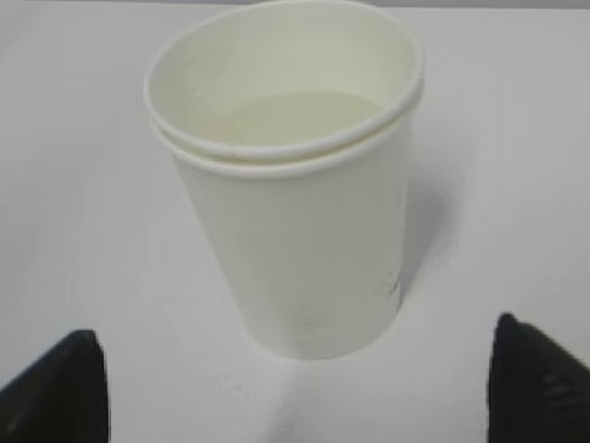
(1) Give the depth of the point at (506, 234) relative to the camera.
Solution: The point at (506, 234) sits about 9.9 inches away.
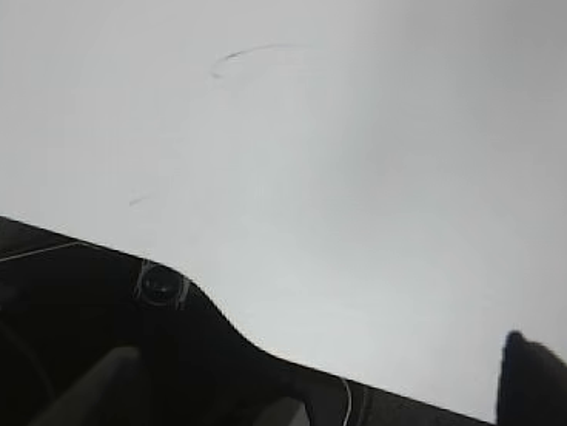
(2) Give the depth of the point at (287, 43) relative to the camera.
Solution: The point at (287, 43) sits about 12.8 inches away.
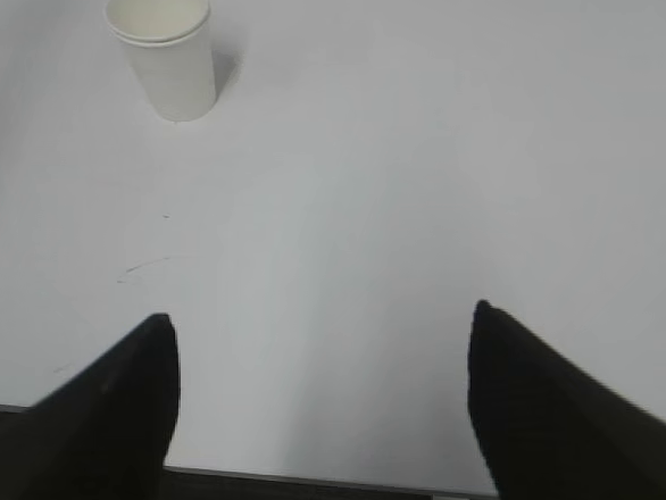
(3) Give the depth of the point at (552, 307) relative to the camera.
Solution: The point at (552, 307) sits about 14.3 inches away.
